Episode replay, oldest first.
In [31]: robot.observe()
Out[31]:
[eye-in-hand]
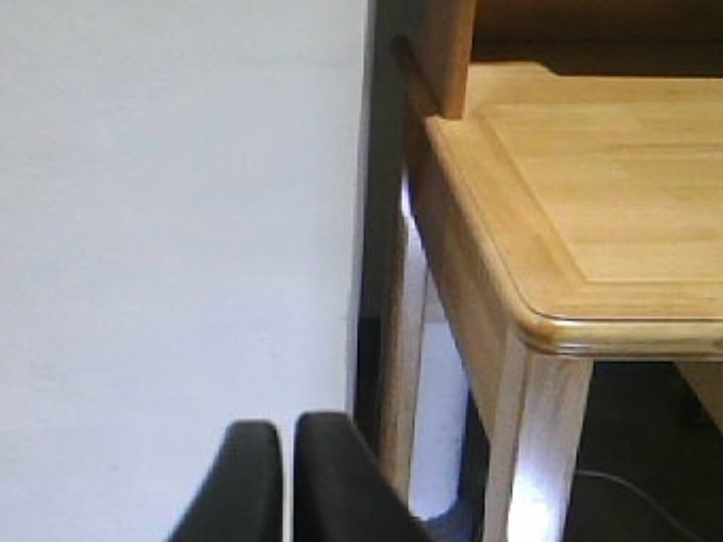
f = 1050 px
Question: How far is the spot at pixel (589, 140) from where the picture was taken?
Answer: 31 inches.

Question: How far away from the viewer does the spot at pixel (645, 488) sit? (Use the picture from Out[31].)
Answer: 63 inches.

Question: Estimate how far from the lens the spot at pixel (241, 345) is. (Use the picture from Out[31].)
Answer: 35 inches.

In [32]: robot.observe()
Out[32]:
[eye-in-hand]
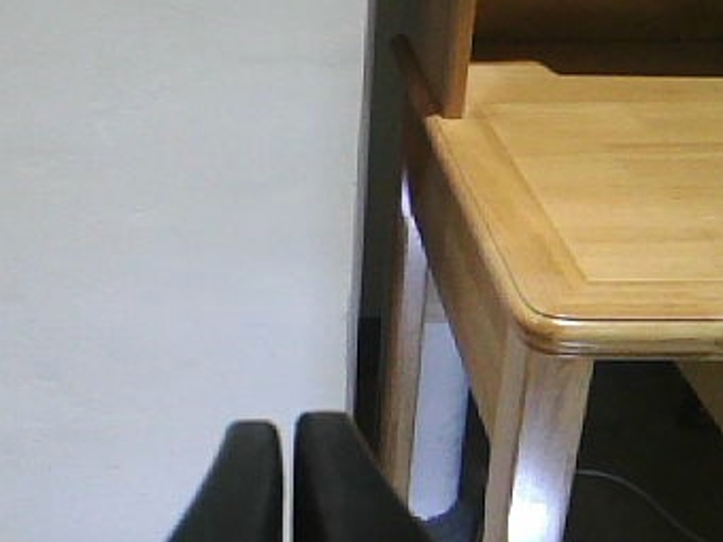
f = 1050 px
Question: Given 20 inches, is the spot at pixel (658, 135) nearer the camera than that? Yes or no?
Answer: No.

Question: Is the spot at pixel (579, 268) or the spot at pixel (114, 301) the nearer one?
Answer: The spot at pixel (579, 268).

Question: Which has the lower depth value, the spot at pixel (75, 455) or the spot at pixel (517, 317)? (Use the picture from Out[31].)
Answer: The spot at pixel (517, 317).

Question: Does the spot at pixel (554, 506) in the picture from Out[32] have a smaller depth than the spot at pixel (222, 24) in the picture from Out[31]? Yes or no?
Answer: Yes.

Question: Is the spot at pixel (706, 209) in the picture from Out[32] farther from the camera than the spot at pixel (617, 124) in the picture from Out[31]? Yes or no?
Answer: No.

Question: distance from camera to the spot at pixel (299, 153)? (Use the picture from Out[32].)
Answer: 32 inches.

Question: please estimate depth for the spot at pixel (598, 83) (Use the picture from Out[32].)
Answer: 36 inches.

